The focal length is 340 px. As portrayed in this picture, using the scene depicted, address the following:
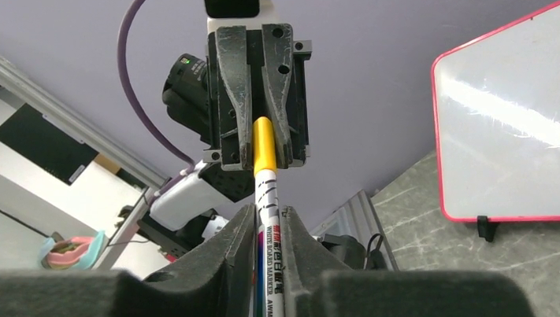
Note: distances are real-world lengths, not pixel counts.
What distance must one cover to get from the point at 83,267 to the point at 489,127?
10.139 feet

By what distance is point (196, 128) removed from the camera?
13.92 inches

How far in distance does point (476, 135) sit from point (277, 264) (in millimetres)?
499

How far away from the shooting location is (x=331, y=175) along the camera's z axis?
2.609ft

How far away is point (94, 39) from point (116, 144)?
0.218 m

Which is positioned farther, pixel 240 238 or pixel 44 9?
pixel 44 9

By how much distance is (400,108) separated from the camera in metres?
0.717

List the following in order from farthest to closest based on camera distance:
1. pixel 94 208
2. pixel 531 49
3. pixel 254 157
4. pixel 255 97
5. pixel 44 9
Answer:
1. pixel 94 208
2. pixel 44 9
3. pixel 531 49
4. pixel 255 97
5. pixel 254 157

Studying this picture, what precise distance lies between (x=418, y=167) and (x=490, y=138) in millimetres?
232

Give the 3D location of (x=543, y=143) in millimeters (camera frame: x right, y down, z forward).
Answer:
(338, -19, 434)

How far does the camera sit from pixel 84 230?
10.228 feet

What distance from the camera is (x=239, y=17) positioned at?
0.867 feet

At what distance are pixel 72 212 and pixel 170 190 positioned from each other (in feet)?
10.302

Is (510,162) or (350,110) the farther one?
(350,110)

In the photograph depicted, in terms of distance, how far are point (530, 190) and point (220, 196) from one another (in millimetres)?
400

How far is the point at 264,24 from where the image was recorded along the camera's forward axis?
241 millimetres

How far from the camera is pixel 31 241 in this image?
3017mm

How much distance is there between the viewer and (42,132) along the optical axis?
0.875 metres

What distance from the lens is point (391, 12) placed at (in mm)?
631

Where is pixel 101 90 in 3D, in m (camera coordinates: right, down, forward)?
(-0.365, -0.138, 0.699)

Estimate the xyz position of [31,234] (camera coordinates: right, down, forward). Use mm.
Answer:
(-2258, 686, 3052)

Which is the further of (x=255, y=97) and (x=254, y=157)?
(x=255, y=97)

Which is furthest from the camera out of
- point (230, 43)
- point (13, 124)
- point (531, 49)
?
point (13, 124)
